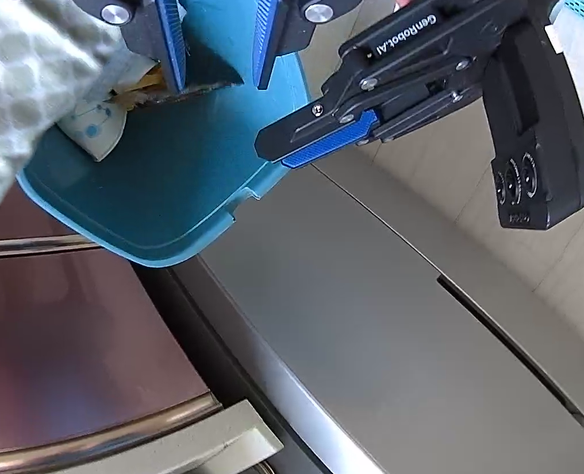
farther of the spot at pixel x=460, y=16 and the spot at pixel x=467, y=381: The spot at pixel x=467, y=381.
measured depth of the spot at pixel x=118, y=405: 35.8cm.
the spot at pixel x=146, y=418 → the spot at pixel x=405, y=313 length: 44.1cm.
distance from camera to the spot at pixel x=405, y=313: 59.8cm.
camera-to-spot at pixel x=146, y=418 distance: 36.5cm.
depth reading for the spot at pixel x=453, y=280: 75.7cm.
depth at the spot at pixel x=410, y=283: 67.7cm.
